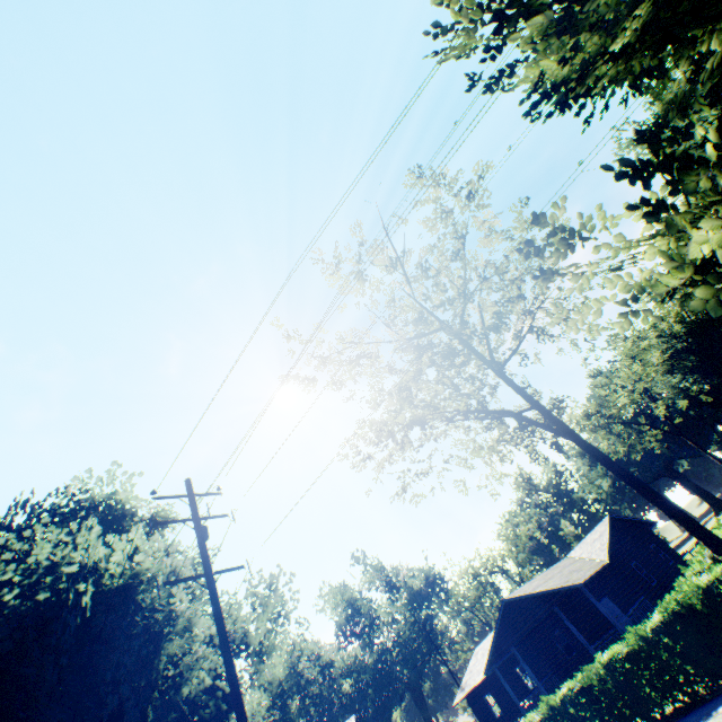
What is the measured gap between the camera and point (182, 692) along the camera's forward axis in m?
16.0

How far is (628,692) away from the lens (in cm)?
1320

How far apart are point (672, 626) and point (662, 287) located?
17447 millimetres

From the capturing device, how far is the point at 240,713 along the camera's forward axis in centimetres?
718

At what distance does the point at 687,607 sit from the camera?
12.0 metres

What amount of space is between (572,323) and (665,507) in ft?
59.3

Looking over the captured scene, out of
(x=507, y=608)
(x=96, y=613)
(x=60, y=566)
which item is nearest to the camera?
(x=96, y=613)

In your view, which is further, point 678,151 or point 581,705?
point 581,705

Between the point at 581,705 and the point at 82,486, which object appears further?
the point at 82,486

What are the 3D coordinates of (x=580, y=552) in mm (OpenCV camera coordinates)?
(18016, 15700, 29641)

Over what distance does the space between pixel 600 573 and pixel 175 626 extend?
2720cm

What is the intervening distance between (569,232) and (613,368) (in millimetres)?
68806

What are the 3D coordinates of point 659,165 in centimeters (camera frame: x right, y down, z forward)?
(111, -72, 134)

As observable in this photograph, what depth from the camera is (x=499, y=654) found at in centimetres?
2584

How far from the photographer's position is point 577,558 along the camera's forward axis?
29016 mm

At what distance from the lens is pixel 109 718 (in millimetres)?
16172

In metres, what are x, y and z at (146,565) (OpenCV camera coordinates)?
(-9.98, 9.51, 16.77)

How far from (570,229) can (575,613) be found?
34.3 metres

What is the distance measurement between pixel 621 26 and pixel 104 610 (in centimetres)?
2132

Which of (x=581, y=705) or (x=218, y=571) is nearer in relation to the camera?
(x=218, y=571)

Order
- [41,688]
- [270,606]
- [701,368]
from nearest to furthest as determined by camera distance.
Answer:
[41,688] < [270,606] < [701,368]

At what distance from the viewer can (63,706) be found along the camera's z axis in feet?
44.7

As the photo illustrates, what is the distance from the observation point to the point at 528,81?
1.75 meters
